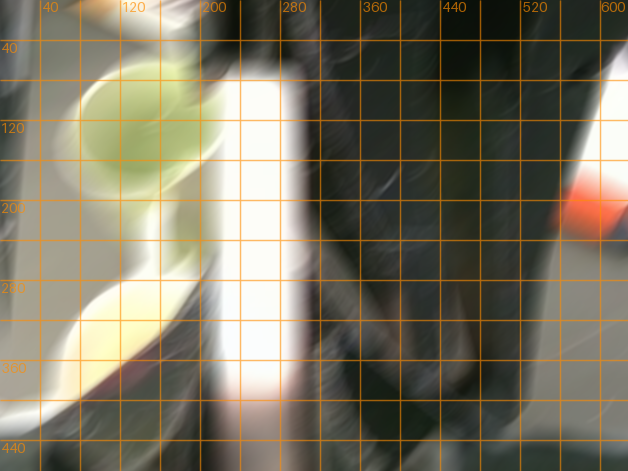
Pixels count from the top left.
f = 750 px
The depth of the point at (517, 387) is 16 cm.
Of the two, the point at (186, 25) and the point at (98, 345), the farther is the point at (98, 345).
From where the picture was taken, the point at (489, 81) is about 12 cm away.
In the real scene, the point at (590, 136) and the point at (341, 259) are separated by 30 cm, point to point.
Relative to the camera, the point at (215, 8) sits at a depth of 15 cm.
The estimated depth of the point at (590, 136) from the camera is 43 cm.
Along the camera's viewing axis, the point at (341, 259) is 17 cm out.
